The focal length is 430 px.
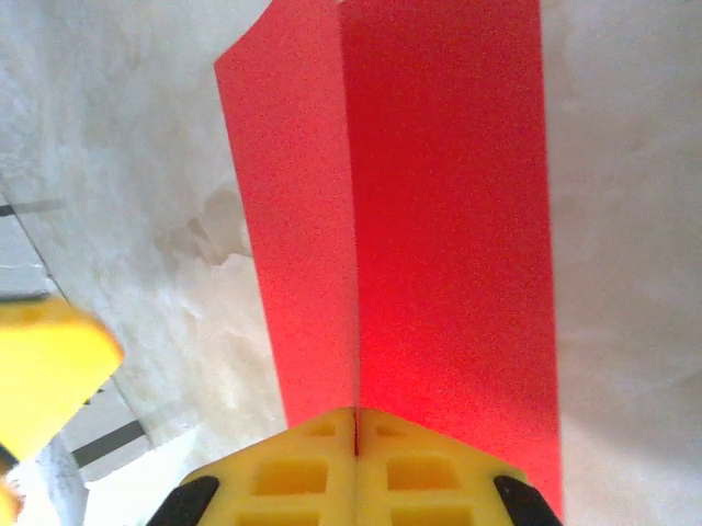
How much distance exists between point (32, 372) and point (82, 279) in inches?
6.72

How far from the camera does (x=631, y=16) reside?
0.07 meters

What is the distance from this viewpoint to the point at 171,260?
0.639 ft

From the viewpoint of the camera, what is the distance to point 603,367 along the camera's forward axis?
0.09m

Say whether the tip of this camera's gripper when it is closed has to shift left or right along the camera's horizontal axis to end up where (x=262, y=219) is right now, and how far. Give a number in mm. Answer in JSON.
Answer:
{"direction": "left", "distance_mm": 30}

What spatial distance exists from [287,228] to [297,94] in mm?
40

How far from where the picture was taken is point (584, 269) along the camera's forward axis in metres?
0.08

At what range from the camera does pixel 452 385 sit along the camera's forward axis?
111 millimetres

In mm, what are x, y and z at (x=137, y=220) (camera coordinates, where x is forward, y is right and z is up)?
(207, -103, 23)

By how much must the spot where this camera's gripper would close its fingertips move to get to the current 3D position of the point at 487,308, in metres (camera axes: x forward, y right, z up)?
(0.005, 0.031, 0.026)

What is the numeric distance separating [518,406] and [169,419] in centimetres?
21.4

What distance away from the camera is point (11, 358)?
0.435ft

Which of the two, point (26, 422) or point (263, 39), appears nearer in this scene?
point (263, 39)

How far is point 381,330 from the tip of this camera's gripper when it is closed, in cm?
3.5

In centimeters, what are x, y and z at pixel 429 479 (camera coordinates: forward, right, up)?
(7.1, 1.3, -3.5)

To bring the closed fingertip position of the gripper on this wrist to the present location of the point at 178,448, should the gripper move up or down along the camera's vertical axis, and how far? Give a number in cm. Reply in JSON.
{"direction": "down", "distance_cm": 7.1}

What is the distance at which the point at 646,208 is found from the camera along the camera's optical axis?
0.243 ft

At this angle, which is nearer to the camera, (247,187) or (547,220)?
(547,220)

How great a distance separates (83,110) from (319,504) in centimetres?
23.3

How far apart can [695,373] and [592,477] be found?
0.03 metres

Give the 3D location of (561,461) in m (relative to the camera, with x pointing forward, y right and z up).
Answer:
(0.097, 0.048, -0.044)

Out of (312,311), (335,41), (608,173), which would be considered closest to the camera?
(608,173)

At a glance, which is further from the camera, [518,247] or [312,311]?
[312,311]

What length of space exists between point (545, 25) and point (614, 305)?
53 millimetres

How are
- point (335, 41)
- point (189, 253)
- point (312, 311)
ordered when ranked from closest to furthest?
point (335, 41)
point (312, 311)
point (189, 253)

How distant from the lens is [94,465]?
258 mm

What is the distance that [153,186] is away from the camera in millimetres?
188
